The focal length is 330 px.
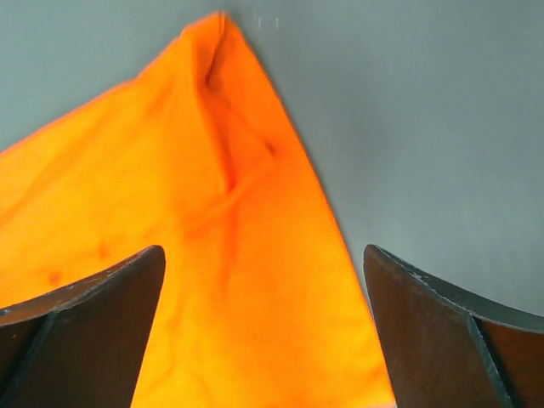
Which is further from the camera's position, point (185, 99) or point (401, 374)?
point (185, 99)

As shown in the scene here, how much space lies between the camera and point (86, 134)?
267 millimetres

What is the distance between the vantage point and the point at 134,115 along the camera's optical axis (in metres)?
0.25

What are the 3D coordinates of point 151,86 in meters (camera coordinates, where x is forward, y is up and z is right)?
(0.246, 0.090, -0.089)

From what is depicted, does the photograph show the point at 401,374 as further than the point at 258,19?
No

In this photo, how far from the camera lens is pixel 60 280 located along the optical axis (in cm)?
31.5

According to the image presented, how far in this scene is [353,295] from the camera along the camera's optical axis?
0.24 metres

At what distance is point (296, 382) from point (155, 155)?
21.5cm

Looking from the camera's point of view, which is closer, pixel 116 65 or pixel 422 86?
pixel 422 86

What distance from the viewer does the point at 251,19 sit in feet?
0.73

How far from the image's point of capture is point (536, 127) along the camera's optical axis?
0.19 metres

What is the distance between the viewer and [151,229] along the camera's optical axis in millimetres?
275

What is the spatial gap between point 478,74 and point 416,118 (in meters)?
0.04

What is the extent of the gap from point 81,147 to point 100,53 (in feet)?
0.25

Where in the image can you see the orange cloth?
(171, 256)

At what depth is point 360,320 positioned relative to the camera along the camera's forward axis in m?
0.24

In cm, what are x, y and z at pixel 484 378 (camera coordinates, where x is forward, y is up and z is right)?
(6.7, -3.5, 4.4)

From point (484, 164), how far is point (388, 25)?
0.10m
